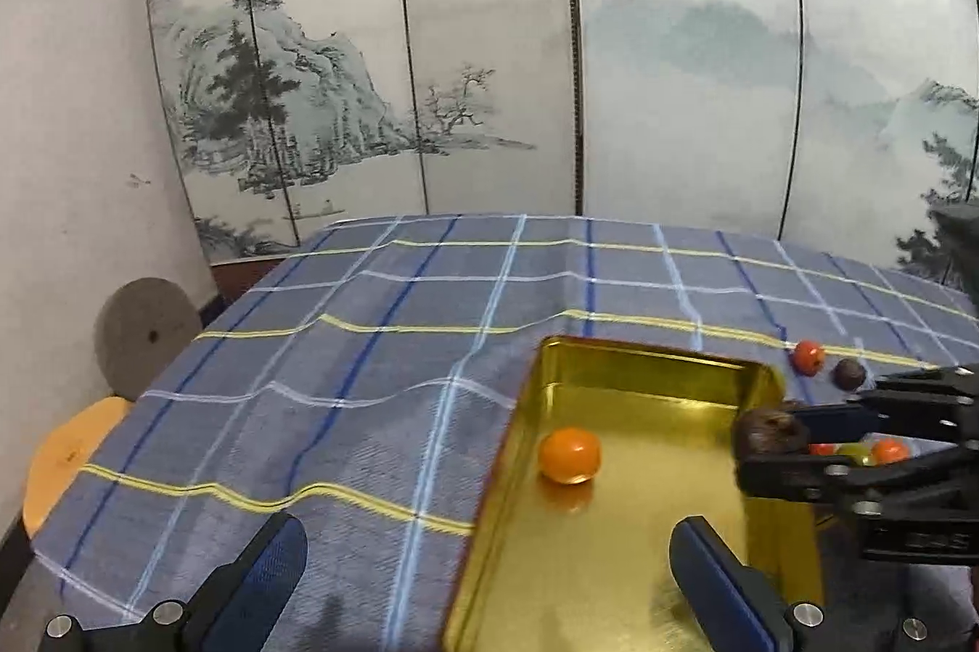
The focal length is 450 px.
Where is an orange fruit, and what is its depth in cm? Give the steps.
Pixel: (567, 453)
Edge pixels: (538, 455), (600, 455)
Apparent size = 600 - 538 = 62 px
True size ≈ 3.8 cm
Depth = focal length * true size / apparent size = 450 * 3.8 / 62 = 27.6 cm
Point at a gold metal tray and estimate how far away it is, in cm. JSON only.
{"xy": [567, 597], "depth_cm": 21.7}
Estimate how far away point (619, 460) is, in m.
0.286
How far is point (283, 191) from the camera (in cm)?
127.1
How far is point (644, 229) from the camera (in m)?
0.609
